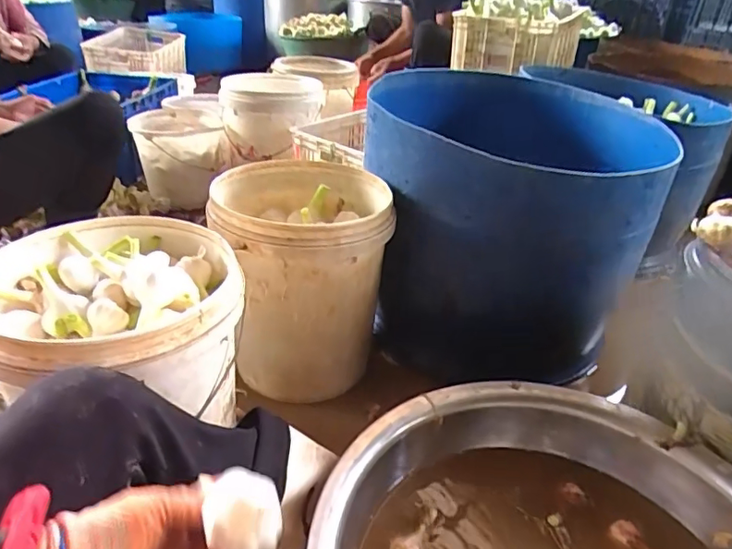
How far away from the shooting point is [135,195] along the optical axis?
170.7 cm

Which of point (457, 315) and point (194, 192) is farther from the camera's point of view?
point (194, 192)

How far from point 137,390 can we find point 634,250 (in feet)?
2.897

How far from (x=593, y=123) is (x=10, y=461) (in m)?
1.323

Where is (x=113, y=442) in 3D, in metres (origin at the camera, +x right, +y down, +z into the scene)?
(-0.228, 0.152, 0.486)

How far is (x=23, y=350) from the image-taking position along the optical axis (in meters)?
0.550

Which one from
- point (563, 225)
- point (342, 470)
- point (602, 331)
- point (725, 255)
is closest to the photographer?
point (342, 470)

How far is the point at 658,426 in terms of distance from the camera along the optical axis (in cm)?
76.7

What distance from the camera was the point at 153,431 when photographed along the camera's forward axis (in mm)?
520

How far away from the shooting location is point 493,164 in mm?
867

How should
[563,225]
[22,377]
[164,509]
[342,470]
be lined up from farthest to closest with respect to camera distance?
1. [563,225]
2. [342,470]
3. [22,377]
4. [164,509]

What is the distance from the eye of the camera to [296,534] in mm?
653

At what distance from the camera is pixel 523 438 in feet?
2.680

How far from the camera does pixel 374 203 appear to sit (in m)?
1.045

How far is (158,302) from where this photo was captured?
2.108 feet

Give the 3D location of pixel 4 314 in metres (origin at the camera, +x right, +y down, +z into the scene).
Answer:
(-0.454, 0.050, 0.675)

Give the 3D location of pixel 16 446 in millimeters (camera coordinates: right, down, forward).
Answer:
(-292, 144, 449)

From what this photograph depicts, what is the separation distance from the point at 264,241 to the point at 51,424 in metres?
0.425

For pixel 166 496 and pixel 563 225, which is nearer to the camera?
pixel 166 496

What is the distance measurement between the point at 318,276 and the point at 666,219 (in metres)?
1.138

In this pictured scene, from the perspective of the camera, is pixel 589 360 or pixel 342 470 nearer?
pixel 342 470

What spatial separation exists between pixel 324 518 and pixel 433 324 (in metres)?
0.581

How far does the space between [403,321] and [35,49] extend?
179.8cm
